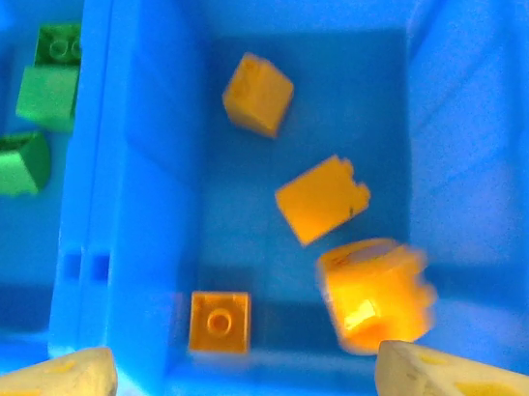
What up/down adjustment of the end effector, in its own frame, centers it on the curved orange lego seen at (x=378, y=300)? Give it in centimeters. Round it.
down 3 cm

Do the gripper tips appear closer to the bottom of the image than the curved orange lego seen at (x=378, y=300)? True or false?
true

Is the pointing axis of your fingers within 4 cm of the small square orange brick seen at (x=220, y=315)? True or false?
false

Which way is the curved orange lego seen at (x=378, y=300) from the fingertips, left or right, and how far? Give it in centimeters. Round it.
right 6 cm

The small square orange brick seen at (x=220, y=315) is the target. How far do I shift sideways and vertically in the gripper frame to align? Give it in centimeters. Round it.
left 1 cm, down 7 cm

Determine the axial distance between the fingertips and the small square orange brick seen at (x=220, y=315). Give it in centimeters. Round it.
about 10 cm

